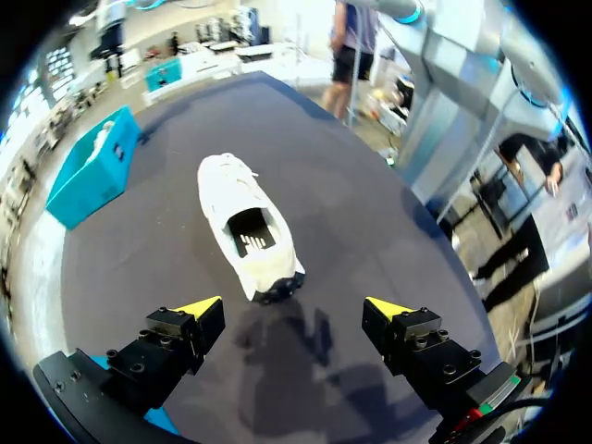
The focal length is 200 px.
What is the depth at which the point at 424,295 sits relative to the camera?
278mm

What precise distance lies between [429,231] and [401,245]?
0.300 feet

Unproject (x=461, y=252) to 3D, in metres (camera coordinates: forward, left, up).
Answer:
(1.104, -1.299, -0.207)

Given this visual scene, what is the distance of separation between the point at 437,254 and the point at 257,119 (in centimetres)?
57.8

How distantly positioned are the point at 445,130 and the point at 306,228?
0.57 meters

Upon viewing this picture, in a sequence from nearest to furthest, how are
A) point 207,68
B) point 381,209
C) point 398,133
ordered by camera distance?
point 381,209 < point 207,68 < point 398,133

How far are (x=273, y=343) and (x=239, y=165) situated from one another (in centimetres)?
27.0

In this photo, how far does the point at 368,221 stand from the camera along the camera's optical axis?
0.35 m

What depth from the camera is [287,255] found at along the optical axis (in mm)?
198

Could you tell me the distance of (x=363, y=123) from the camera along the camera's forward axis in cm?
189.9

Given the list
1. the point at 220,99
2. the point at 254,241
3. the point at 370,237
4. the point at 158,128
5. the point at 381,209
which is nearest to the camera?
the point at 254,241

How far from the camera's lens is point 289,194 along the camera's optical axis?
371mm

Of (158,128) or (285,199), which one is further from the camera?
(158,128)

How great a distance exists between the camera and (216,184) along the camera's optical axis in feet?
0.85

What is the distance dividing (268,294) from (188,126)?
1.888 ft

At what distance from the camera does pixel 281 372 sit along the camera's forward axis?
0.721ft

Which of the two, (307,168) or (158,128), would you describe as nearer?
(307,168)

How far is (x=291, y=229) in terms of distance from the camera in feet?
1.09

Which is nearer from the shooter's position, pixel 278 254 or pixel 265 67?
pixel 278 254

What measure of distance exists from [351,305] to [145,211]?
0.45 meters

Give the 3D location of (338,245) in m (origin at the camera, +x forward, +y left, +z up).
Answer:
(0.322, -0.073, -0.032)

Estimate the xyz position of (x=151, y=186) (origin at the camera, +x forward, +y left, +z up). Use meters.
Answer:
(0.376, 0.348, 0.097)

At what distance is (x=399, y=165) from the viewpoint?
0.74m
